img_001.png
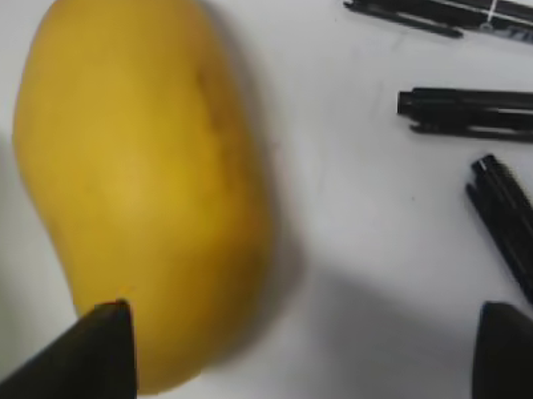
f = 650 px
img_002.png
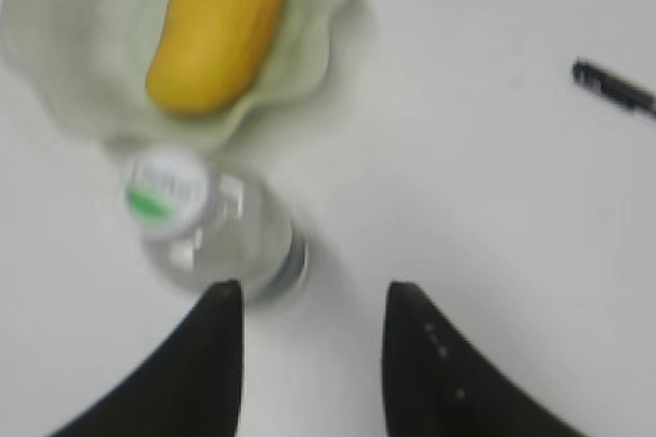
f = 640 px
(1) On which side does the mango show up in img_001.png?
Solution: left
